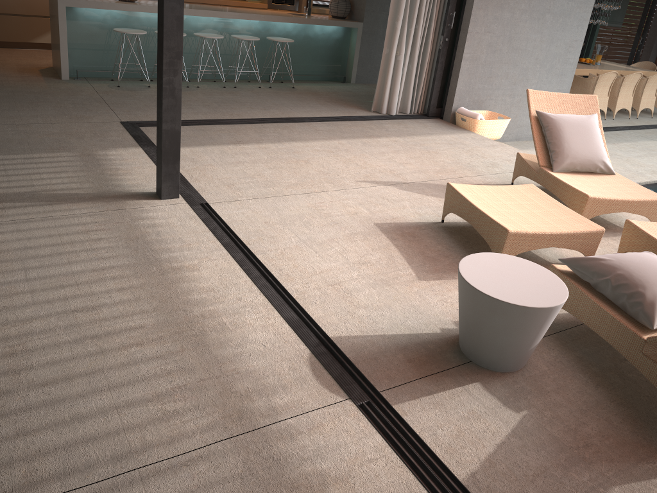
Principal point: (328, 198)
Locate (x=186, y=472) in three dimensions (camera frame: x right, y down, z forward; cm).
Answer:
(-45, 87, 180)

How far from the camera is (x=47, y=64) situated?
7.29m

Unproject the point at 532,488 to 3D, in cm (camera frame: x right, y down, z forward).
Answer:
(70, 99, 193)

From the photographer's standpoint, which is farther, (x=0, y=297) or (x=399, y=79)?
(x=399, y=79)

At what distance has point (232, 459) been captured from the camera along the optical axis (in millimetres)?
1870

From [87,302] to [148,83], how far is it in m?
4.89

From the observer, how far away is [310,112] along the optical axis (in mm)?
6569

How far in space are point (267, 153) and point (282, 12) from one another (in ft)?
13.4

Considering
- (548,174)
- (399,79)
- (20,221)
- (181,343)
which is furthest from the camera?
(399,79)

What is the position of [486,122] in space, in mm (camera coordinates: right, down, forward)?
(1885, -905, 6758)

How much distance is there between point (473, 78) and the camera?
22.9ft

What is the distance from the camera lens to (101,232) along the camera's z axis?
127 inches

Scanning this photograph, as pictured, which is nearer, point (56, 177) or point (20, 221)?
point (20, 221)

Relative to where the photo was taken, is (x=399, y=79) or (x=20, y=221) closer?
(x=20, y=221)

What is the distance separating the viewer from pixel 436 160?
5.44m

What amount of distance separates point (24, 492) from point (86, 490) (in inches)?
6.9

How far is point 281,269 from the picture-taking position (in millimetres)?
3117

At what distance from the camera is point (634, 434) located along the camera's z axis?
7.35 feet

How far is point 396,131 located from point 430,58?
131 cm

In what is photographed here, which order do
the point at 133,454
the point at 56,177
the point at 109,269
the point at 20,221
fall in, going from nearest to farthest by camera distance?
the point at 133,454, the point at 109,269, the point at 20,221, the point at 56,177

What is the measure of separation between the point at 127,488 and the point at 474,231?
283cm

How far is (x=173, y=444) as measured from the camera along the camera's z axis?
1.90 m

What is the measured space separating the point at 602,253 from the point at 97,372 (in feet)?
10.6
